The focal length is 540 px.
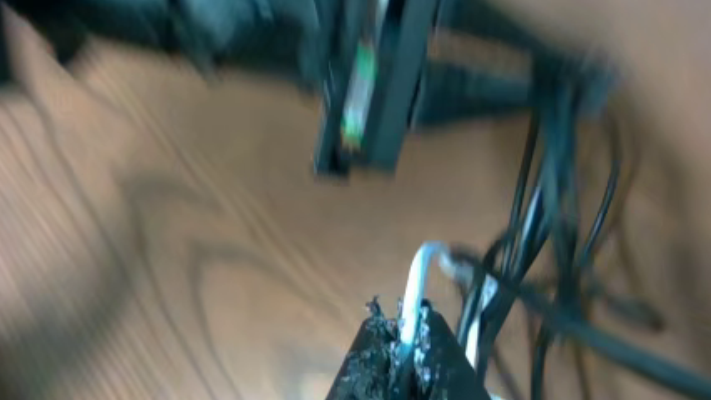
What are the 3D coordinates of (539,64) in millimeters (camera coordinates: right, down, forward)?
(63, -47, 179)

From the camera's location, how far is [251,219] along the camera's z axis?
0.410m

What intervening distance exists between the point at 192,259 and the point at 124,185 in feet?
0.331

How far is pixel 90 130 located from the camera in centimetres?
49.3

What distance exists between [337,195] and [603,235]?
7.24 inches

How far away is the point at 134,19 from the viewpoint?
6.68 inches

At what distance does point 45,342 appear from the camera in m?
0.404

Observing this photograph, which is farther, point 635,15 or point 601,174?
point 635,15

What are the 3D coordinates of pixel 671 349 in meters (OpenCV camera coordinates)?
(0.180, 0.085, 0.301)

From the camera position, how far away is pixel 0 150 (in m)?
0.509

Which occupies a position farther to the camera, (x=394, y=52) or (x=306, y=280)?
(x=306, y=280)

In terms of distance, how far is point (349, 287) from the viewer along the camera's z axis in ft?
1.202

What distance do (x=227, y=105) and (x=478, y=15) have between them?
33.9 centimetres

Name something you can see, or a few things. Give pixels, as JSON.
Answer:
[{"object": "white cable", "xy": [423, 267]}]

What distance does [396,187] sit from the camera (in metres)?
0.393

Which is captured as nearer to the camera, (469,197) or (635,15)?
(469,197)

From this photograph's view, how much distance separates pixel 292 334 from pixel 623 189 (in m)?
0.238

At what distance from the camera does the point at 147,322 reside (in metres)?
0.391
